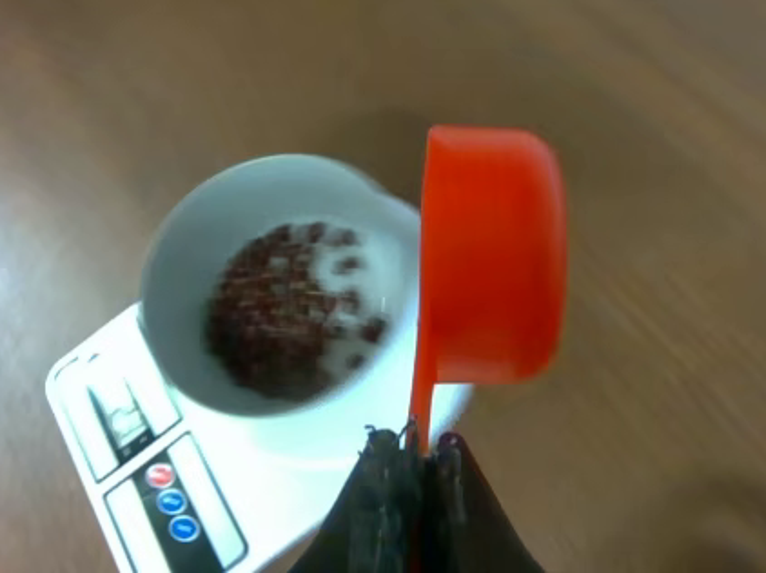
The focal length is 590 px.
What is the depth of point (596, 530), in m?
0.280
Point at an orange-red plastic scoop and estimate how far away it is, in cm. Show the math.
Position in the image: (494, 194)
Endpoints: (420, 287), (564, 295)
Span in pixels = sqrt((564 - 420)^2 + (295 - 287)^2) = 144 px
Actual span: about 2.5 cm
Distance = focal length * actual span / span in pixels = 590 * 2.5 / 144 = 10.2 cm
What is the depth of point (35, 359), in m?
0.342
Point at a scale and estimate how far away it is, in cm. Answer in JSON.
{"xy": [207, 492], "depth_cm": 28.4}
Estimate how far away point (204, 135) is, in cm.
39.2
